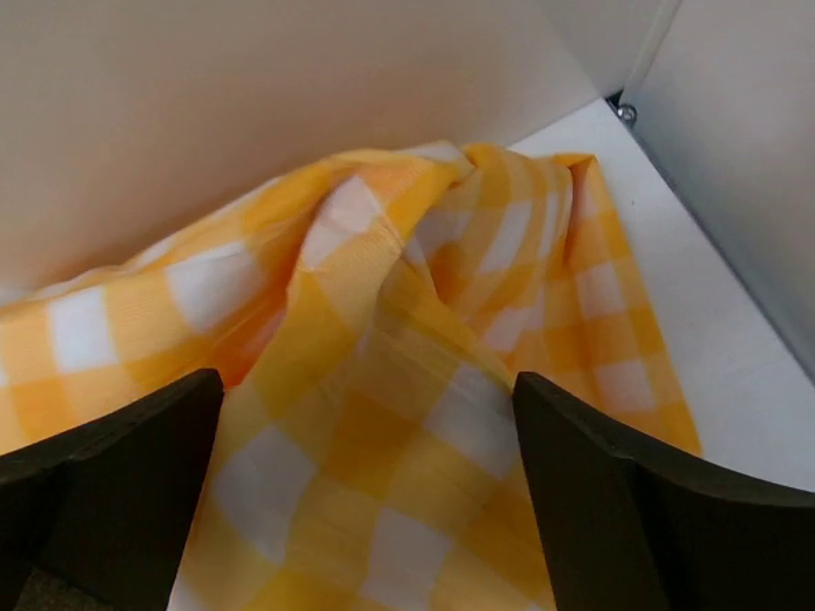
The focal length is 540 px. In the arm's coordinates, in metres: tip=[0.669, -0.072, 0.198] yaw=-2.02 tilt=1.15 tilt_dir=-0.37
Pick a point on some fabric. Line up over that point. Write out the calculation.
Fabric: at (321, 533)
Where the gripper would land: (365, 384)
Error right in the picture ≈ -0.009 m
Error up in the picture ≈ -0.038 m
Picture right, in the arm's axes = (cos(yaw), sin(yaw)) = (cos(-2.02), sin(-2.02)) = (-0.434, -0.901)
Picture up, in the arm's axes = (-sin(yaw), cos(yaw)) = (0.901, -0.434)
Move = error right · picture right + error up · picture up = -0.009 · (-0.434, -0.901) + (-0.038) · (0.901, -0.434) = (-0.030, 0.025) m
New position = tip + move = (0.669, -0.072) + (-0.030, 0.025) = (0.639, -0.047) m
Length of the move = √((-0.030)² + 0.025²) = 0.039 m
Lined up to begin with (within 0.02 m)? 0.039 ≥ 0.02, so no
